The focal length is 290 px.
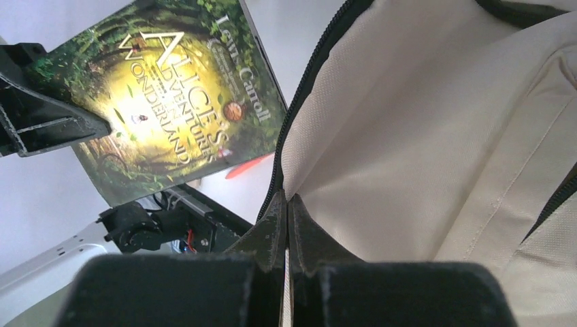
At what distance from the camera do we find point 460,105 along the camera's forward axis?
22.7cm

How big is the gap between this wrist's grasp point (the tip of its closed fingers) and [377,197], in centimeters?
10.0

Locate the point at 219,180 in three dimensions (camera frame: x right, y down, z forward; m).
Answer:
(-0.131, 0.030, 0.538)

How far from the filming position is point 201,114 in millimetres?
243

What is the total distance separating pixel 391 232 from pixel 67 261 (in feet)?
1.565

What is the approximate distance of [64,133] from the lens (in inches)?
10.55

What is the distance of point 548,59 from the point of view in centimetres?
21.5

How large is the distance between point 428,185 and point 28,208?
82.5 centimetres

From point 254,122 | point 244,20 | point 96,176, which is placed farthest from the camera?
point 96,176

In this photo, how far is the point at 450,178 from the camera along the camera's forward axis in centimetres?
24.0

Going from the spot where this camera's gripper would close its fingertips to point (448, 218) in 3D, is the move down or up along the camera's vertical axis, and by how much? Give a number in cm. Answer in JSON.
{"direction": "down", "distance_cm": 2.9}

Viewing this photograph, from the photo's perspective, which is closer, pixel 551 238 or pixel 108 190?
pixel 551 238

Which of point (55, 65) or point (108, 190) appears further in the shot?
point (108, 190)

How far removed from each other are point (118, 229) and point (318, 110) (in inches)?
18.96

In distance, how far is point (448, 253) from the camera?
24.8 cm

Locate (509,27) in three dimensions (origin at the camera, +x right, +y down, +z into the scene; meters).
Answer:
(0.170, -0.106, 0.226)

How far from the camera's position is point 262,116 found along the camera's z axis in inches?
9.22

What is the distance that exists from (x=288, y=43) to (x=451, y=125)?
27.0 centimetres

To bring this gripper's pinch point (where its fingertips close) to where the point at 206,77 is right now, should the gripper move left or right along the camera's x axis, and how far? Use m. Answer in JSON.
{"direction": "left", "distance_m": 0.065}

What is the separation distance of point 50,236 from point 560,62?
3.146 ft

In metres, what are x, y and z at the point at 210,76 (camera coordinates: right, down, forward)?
(-0.063, -0.068, 0.230)

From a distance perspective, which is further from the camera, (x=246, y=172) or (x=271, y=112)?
(x=246, y=172)

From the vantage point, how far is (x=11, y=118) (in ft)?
0.856

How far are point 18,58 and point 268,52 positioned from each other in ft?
0.949

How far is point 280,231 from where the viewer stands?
94mm

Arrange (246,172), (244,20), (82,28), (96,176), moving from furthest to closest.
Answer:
(82,28) → (246,172) → (96,176) → (244,20)

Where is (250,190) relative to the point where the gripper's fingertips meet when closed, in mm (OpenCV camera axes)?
(-66, 27, 336)
